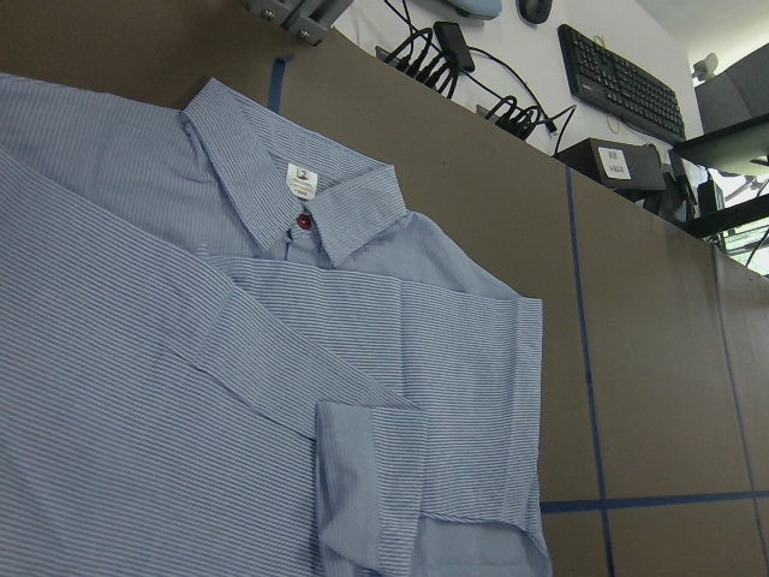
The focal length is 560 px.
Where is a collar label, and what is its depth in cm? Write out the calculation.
Position in the image: (299, 184)
Edge pixels: (286, 178), (316, 188)
Apparent size = sqrt((316 - 286)^2 + (188 - 178)^2) = 32 px
Physical size: about 2.4 cm
Depth = focal length * physical size / apparent size = 560 * 2.4 / 32 = 42.0 cm
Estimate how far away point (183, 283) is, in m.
0.35
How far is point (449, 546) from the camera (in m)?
0.44
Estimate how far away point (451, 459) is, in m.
0.46
